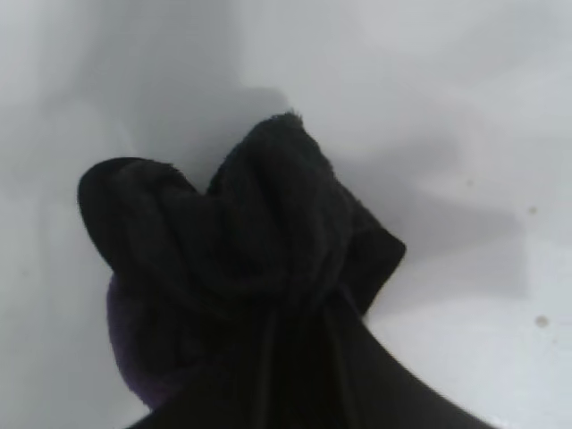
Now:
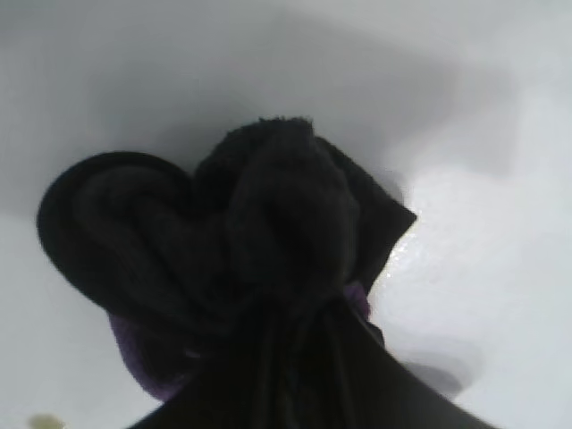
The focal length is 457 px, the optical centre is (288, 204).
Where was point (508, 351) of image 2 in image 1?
out of view
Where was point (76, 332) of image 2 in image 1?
out of view
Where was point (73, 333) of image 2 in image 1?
out of view
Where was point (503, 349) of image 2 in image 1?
out of view
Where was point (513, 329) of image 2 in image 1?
out of view
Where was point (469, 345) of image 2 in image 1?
out of view
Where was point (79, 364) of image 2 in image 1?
out of view
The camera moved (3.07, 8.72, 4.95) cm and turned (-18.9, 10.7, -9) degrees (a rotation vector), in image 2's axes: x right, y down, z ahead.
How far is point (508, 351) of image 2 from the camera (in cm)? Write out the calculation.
In image 1: out of view, so can't triangulate
Estimated depth ~ 18.9 cm
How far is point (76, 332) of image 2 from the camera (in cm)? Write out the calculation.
In image 1: out of view, so can't triangulate
Estimated depth ~ 16.8 cm
